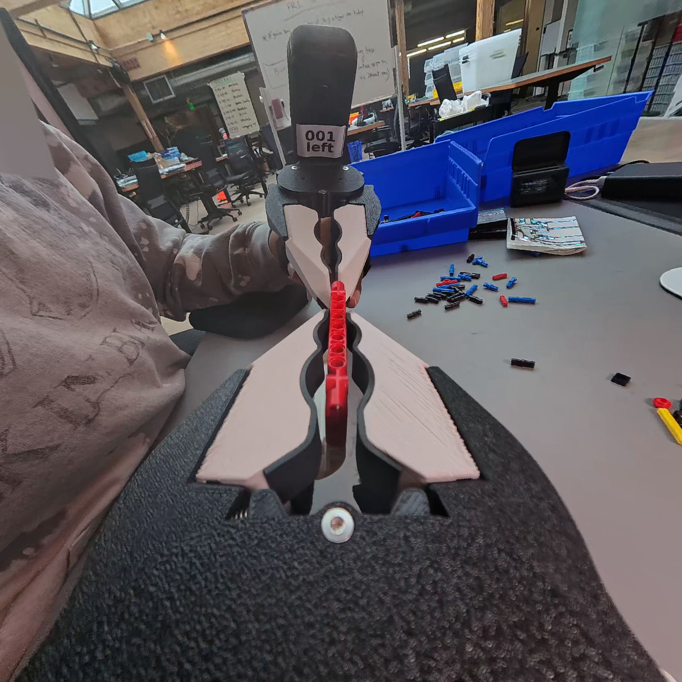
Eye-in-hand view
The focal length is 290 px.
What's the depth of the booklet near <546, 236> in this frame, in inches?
Roughly 14.2 inches.

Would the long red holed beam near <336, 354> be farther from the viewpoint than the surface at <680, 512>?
No

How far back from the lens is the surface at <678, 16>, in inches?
Looks like 125.9 inches.

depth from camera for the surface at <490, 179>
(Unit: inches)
Roughly 20.1 inches.

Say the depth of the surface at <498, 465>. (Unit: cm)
Depth: 6.6 centimetres.

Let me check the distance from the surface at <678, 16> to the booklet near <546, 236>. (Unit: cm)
roughly 570.3 centimetres

